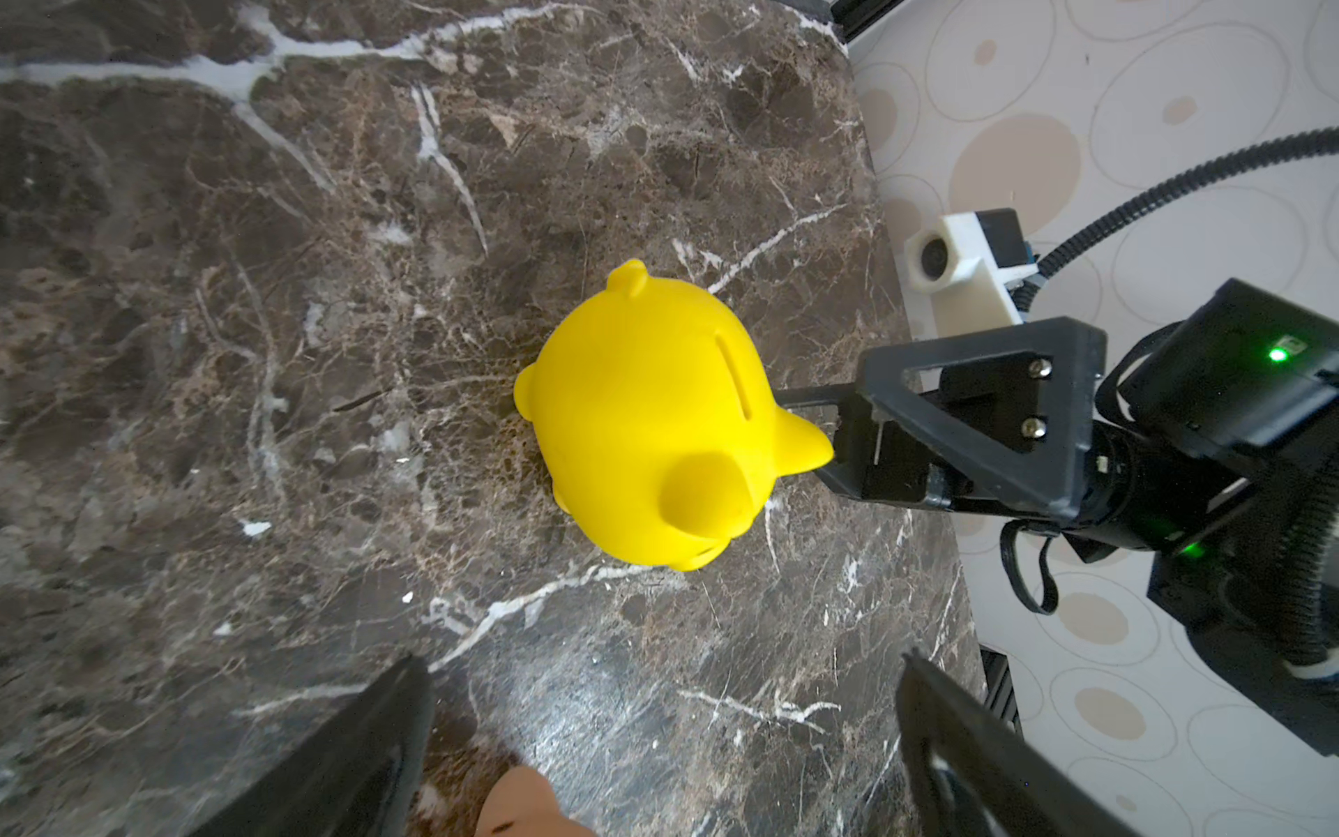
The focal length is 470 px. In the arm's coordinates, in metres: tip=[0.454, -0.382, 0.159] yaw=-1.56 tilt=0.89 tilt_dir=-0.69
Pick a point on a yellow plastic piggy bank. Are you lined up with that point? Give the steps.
Yellow plastic piggy bank: pixel (667, 434)
Going straight down, the gripper lands at: (460, 589)
Offset right in the image ≈ 0.038 m
Offset up in the image ≈ 0.056 m
Image right, in the arm's axes = (cos(yaw), sin(yaw)) = (cos(-1.56), sin(-1.56)) = (0.011, -1.000)
Image up, in the arm's axes = (-sin(yaw), cos(yaw)) = (1.000, 0.011)
Move = offset right × image right + offset up × image up = 0.038 × (0.011, -1.000) + 0.056 × (1.000, 0.011) = (0.056, -0.037) m
New position = tip + move = (0.454, -0.382) + (0.056, -0.037) = (0.510, -0.419) m
Length of the move = √(0.056² + (-0.037)²) = 0.067 m
Lined up (within 0.02 m)? 0.067 ≥ 0.02, so no
